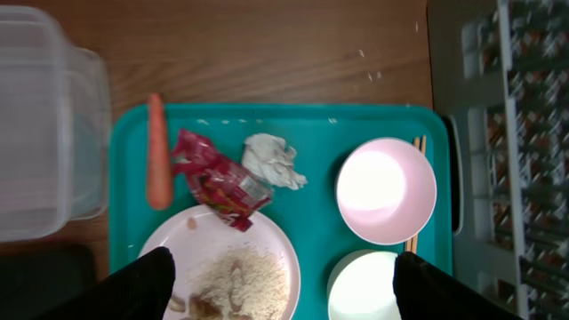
[request] Please provide the camera-relative position of the white tissue as an (x, y, z) triple in centimetres, using the convention x right, y down, z forward.
[reply] (-1.9, -0.5, 31.7)
[request] Give the 3D coordinates of the red wrapper relative to the camera origin, in centimetres, with the axis convention x right, y down, z forward.
[reply] (-6.6, 3.1, 32.6)
